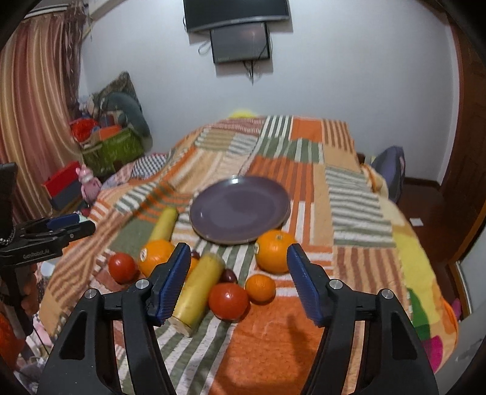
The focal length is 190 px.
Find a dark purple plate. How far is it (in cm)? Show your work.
Pixel: (237, 209)
Endpoints: (193, 227), (286, 191)
Size in the image = sqrt((286 - 193)^2 + (227 - 191)^2) = 100 px
Physical size: about 19.0 cm
Depth = focal length * physical size / size in the image = 190 * 19.0 / 100 = 36.1 cm
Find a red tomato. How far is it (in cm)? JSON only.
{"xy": [228, 299], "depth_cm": 18.6}
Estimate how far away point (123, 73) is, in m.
1.134
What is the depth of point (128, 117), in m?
1.315
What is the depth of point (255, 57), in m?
0.974
